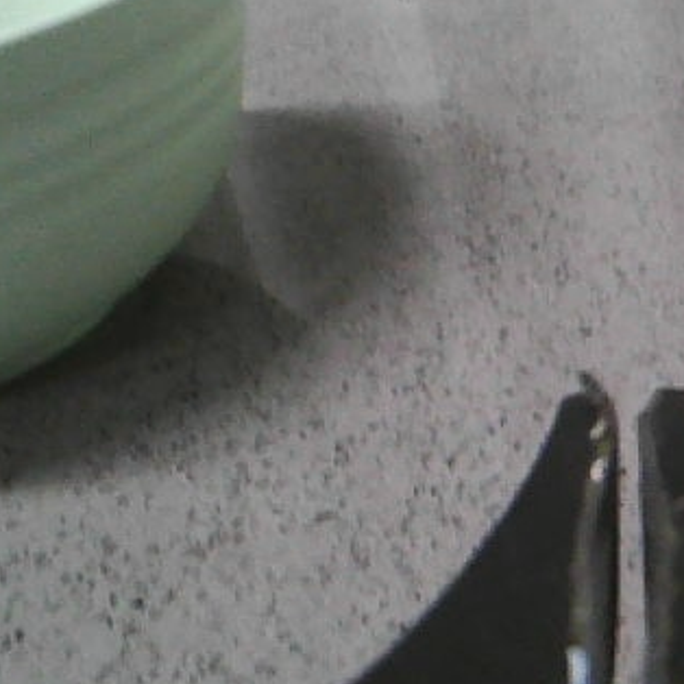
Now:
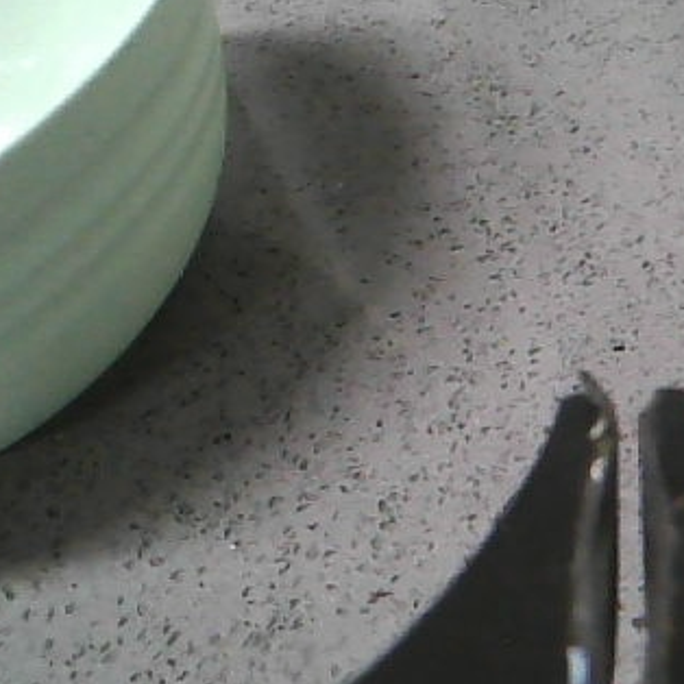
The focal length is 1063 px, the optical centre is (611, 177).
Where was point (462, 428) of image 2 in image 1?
[426, 390]
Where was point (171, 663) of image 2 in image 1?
[104, 570]
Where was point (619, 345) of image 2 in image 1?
[587, 330]
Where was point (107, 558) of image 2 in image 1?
[57, 486]
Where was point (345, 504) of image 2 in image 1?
[301, 446]
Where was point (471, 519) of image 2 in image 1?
[425, 458]
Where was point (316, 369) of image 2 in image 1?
[290, 345]
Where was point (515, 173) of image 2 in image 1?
[502, 206]
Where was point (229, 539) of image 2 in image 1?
[182, 473]
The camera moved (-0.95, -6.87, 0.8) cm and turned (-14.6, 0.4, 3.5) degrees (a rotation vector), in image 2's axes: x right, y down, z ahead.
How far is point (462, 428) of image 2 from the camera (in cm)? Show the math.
In image 1: (426, 390)
Lens distortion: small
Corrected for the turn = (426, 390) rotated by (14.6, -0.4, -3.5) degrees = (427, 127)
Shift in y = 127 - 428 = -301 px
Pixels from centre = 127 - 177 = -50 px
Depth = (focal length × move down - pixels from centre × move ahead) / shift = (1063 × (-6.87) - (-50) × 0.8) / (-301) = (-7302.81 - (-40)) / (-301) = -7262.81 / (-301) = 24.1 cm
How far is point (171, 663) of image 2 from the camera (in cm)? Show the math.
In image 1: (104, 570)
Lens distortion: small
Corrected for the turn = (104, 570) rotated by (14.6, -0.4, -3.5) degrees = (142, 312)
Shift in y = 312 - 663 = -351 px
Pixels from centre = 312 - 177 = 135 px
Depth = (focal length × move down - pixels from centre × move ahead) / shift = (1063 × (-6.87) - 135 × 0.8) / (-351) = (-7302.81 - 108) / (-351) = -7410.81 / (-351) = 21.1 cm
